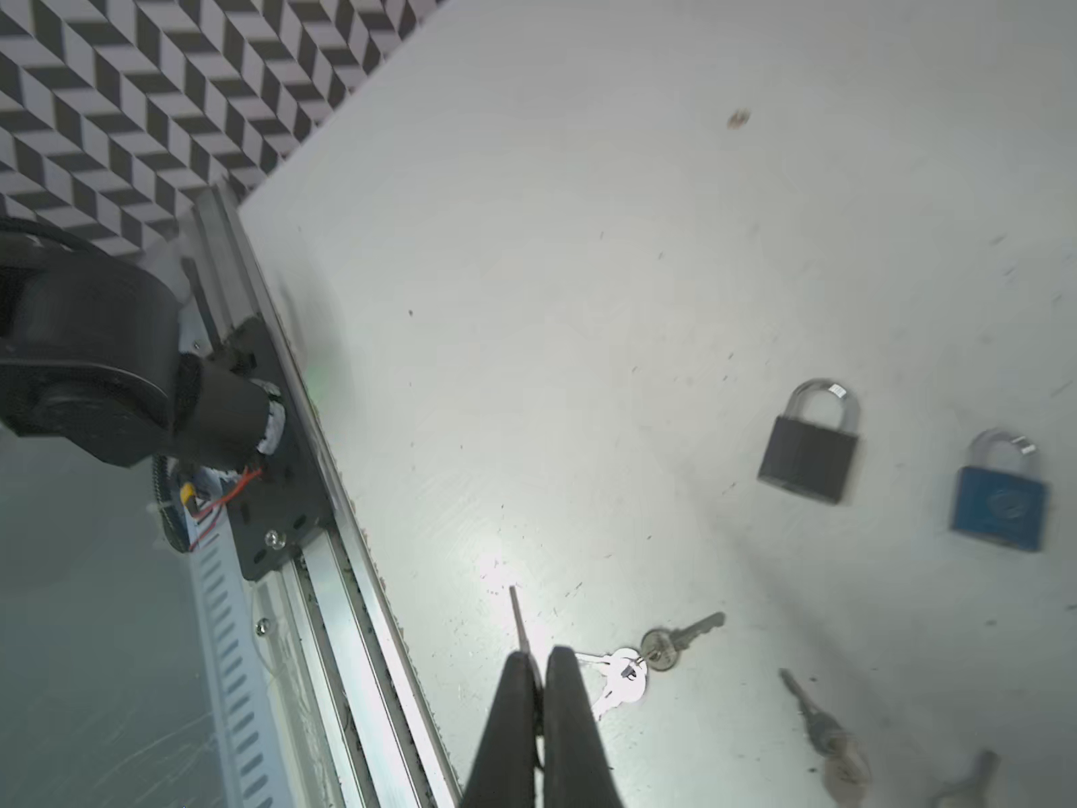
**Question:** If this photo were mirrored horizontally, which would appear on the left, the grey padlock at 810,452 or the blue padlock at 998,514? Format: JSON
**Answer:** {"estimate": "the blue padlock"}

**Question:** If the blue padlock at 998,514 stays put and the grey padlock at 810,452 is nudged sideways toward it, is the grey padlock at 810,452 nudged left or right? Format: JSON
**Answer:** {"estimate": "right"}

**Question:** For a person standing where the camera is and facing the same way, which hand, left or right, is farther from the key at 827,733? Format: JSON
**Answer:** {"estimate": "left"}

